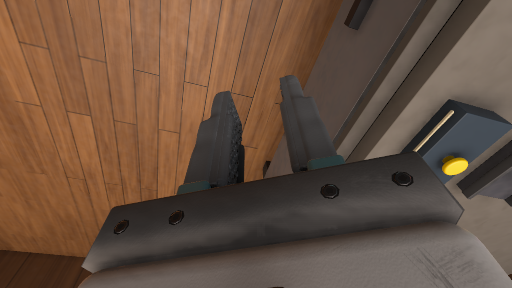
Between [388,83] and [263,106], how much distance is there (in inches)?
37.35

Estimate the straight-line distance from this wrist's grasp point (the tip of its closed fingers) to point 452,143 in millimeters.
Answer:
475

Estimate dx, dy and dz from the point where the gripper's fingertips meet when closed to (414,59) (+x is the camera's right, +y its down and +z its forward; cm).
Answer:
(29.6, -13.3, 29.0)

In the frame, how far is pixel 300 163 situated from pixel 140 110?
149.3cm

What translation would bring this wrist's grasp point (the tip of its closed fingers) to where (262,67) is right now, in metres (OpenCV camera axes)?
(0.032, -0.377, 1.084)

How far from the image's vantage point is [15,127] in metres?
1.445

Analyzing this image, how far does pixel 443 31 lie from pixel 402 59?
0.069m

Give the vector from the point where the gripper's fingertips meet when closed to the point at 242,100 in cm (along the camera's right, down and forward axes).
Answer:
(-8.1, -22.6, 120.8)

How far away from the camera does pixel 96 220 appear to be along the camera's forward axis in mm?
2117

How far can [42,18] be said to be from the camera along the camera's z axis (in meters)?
1.064

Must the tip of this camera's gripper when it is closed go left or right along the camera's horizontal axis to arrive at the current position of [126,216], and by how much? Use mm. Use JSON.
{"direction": "left", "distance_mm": 42}

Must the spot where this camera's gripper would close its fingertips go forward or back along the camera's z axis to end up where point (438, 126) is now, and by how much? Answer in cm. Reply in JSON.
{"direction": "forward", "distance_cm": 29.1}

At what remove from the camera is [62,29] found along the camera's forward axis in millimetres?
1096

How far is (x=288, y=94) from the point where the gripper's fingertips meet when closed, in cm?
3.2

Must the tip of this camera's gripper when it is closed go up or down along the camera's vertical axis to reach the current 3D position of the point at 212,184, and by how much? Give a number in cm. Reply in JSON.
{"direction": "down", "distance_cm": 4.2}

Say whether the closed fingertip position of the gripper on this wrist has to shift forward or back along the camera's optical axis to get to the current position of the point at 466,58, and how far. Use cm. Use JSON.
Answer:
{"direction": "forward", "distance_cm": 24.0}

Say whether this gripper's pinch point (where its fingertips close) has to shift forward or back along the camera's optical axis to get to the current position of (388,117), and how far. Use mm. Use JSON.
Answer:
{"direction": "forward", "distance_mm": 339}

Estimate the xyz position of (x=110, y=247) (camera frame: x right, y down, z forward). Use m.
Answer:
(-0.040, 0.029, 0.065)

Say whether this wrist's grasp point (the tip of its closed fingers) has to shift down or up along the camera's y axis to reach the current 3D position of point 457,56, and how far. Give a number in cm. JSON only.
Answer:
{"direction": "up", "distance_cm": 11.9}

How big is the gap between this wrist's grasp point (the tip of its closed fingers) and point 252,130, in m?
1.351
